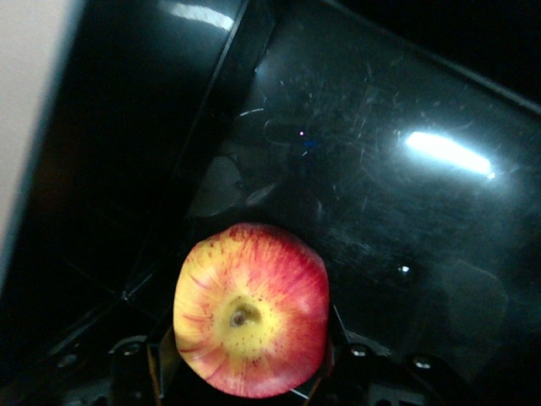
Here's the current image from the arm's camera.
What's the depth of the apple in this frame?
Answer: approx. 12.9 centimetres
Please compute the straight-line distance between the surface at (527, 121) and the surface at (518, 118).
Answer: approx. 0.4 centimetres
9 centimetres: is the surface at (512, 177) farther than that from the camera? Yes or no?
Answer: yes
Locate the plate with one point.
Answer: can't see any plate
